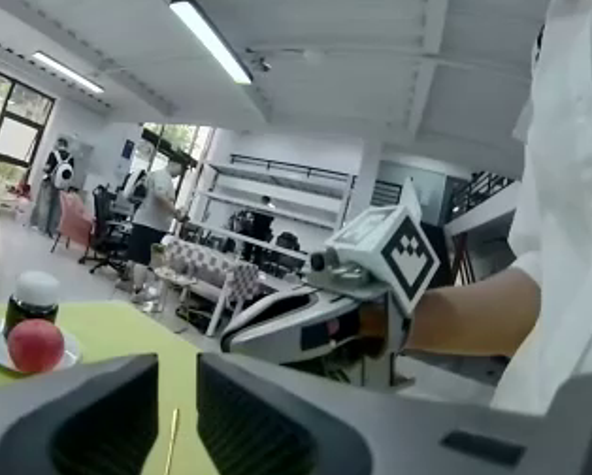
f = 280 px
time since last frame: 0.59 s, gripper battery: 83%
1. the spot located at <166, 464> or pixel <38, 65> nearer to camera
spot located at <166, 464>
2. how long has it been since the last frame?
0.59 s
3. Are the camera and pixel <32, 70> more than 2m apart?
Yes.
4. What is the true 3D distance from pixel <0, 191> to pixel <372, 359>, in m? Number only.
2.71
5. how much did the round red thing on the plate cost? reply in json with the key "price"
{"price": "can't tell from the photo"}
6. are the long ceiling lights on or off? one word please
on
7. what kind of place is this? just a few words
a bright indoor workspace
